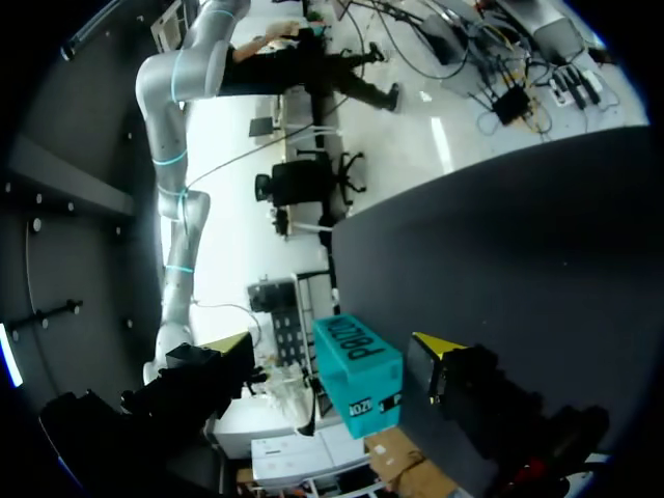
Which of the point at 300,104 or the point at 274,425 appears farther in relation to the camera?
the point at 300,104

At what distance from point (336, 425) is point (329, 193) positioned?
3347 millimetres

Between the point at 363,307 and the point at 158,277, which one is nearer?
the point at 363,307

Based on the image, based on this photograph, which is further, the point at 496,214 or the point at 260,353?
the point at 260,353

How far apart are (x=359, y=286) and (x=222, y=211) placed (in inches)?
110.37

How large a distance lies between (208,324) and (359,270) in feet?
9.98

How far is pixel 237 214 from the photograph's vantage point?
2913mm

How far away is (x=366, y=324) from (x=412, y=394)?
301mm

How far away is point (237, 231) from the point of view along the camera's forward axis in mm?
2916

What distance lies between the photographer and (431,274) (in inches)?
15.68

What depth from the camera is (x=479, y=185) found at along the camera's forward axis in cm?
26.1

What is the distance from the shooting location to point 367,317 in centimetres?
70.6

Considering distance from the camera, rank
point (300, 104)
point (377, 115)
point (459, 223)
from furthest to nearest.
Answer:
point (300, 104), point (377, 115), point (459, 223)

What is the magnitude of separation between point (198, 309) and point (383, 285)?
3.16 meters

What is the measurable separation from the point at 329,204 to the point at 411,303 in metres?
2.88

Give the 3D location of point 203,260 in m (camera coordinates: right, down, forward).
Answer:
(-1.879, 0.080, 2.775)

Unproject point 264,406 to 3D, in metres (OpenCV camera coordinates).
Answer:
(-1.229, 2.654, 3.051)

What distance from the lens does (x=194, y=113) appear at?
2.60 meters

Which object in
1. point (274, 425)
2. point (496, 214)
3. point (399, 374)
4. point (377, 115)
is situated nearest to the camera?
point (496, 214)

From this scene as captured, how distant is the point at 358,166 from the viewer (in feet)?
7.45

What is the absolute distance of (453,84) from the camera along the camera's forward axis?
614 millimetres

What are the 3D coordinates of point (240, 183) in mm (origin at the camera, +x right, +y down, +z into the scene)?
(-1389, -1072, 2917)

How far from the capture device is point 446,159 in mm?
1111
